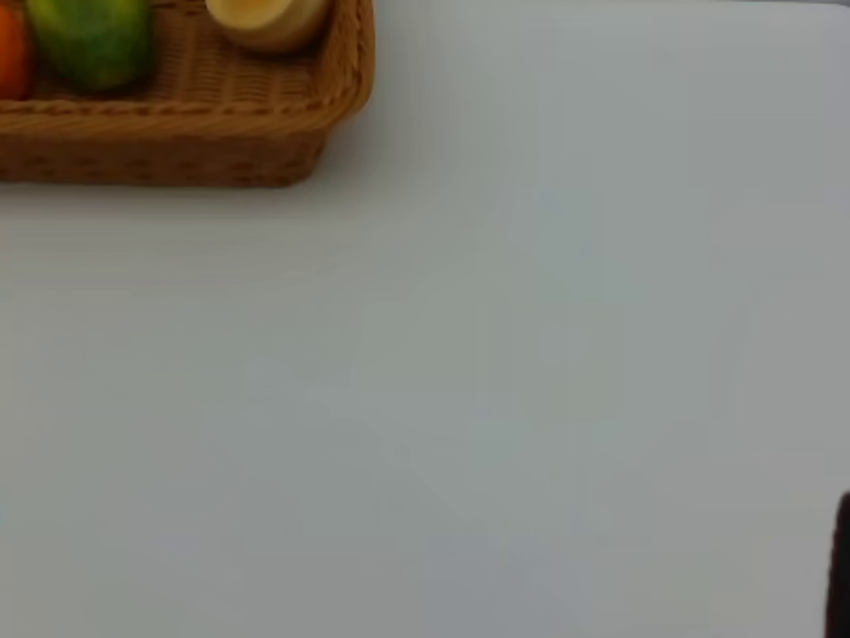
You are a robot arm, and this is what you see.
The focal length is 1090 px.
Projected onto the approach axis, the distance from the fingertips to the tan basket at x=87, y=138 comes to 0.363 m.
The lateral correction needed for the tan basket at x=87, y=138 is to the left.
